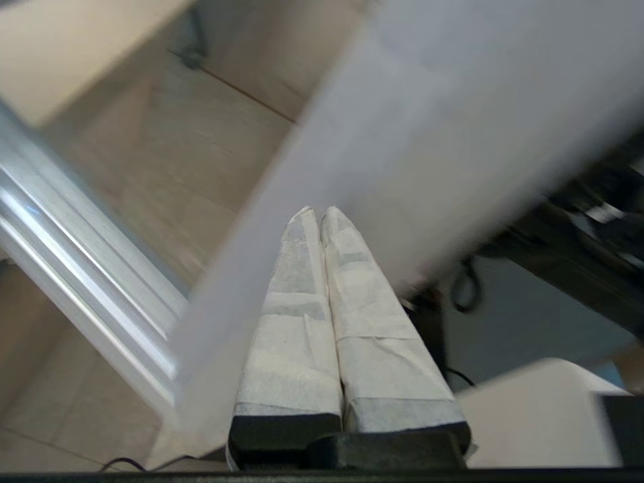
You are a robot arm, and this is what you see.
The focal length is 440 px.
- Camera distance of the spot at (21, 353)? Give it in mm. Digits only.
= 742
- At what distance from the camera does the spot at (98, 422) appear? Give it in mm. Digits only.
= 1055
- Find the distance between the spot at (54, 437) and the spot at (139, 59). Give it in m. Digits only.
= 0.913
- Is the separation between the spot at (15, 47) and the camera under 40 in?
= yes
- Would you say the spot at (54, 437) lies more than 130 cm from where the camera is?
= no
